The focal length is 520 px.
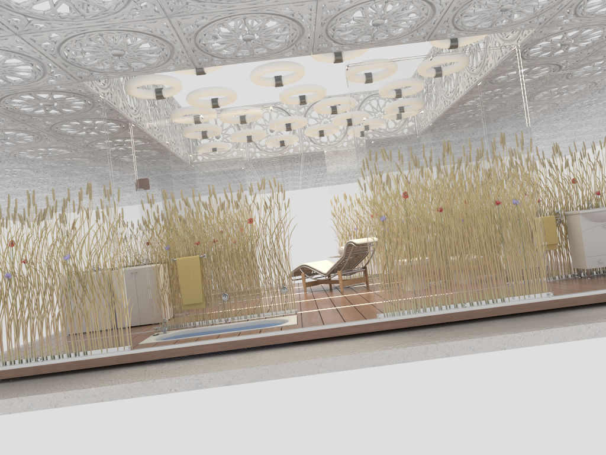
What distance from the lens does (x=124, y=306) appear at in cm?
525

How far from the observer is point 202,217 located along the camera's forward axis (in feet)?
21.4

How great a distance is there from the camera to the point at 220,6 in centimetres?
415

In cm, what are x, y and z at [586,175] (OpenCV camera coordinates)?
(358, -66, 663)

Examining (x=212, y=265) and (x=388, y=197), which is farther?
(x=212, y=265)

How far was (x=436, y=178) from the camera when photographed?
17.5 feet

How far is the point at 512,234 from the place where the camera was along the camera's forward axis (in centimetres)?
533

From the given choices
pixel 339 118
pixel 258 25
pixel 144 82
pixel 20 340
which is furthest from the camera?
pixel 339 118

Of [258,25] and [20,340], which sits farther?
[20,340]

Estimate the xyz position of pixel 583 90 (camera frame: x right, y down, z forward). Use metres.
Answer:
(3.56, -1.74, 6.66)

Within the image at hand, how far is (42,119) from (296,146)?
689cm

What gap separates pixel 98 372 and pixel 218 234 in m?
2.14

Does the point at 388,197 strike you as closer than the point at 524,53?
Yes

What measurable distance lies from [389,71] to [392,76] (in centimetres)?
6

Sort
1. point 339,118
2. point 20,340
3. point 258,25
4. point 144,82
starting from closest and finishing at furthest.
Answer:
1. point 258,25
2. point 20,340
3. point 144,82
4. point 339,118

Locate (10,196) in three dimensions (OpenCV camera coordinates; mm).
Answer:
(-2929, -312, 5263)

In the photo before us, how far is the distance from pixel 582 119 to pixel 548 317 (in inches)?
116

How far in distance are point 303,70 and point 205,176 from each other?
6.00 feet

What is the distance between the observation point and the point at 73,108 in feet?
17.4

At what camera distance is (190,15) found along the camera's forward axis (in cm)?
424

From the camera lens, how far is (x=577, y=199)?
6616mm

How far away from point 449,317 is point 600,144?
3.29 metres

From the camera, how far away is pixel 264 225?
6542 millimetres
